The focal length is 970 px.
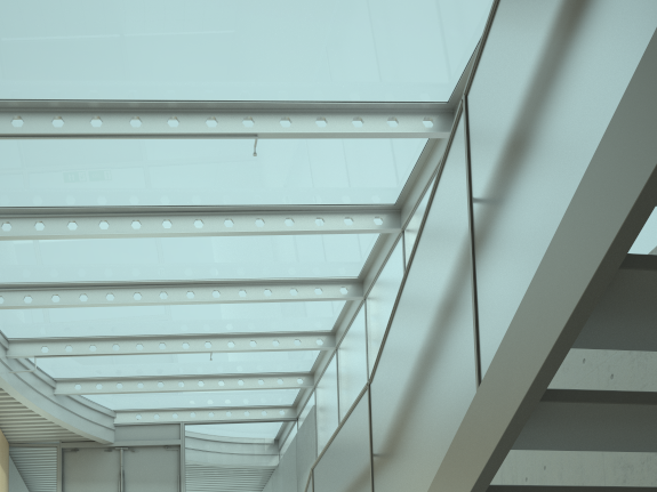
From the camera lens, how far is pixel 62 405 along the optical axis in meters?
14.4

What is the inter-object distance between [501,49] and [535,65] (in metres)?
0.31

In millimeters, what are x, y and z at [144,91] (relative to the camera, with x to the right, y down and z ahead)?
(-1420, -1111, 8346)

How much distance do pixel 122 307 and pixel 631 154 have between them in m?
10.4

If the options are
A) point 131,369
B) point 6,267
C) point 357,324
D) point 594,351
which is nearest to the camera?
point 594,351

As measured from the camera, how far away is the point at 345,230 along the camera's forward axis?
1036 cm

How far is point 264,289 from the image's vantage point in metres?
11.8

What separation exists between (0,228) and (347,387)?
4828mm

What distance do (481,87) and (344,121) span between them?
554cm

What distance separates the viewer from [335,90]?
864cm

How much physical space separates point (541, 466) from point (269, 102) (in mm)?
3874

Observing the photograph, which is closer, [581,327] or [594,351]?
[581,327]

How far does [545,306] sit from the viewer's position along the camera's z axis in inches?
102

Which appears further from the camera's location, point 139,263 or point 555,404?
point 139,263

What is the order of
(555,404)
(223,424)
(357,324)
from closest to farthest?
(555,404)
(357,324)
(223,424)

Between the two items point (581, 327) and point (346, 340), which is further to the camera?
point (346, 340)

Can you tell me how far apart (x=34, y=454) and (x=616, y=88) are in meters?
14.5

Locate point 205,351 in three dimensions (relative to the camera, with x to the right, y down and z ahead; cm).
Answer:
(-162, 130, 1314)

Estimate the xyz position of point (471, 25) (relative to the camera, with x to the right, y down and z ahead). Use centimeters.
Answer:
(103, -149, 813)

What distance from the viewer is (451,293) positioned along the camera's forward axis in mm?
3427

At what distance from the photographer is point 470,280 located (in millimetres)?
3251

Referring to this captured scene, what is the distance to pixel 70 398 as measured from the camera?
48.5 feet

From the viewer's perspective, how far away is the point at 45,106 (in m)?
8.34
